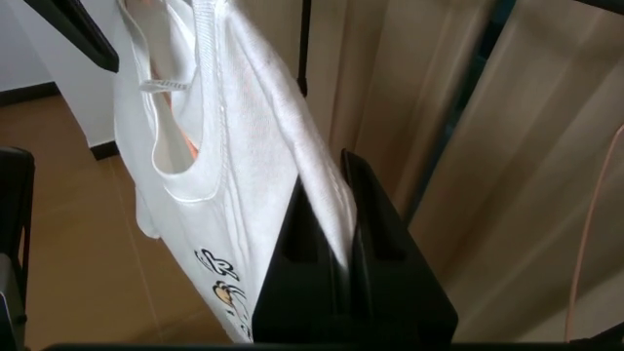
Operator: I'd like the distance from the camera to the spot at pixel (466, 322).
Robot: Around 97.1 cm.
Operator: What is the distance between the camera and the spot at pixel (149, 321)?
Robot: Around 117.3 cm.
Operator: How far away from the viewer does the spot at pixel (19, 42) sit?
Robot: Around 171.2 cm.
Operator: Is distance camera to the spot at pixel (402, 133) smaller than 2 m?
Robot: Yes.
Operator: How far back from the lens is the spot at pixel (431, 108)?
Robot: Around 74.1 cm.
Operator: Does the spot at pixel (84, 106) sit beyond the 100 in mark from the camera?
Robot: No.
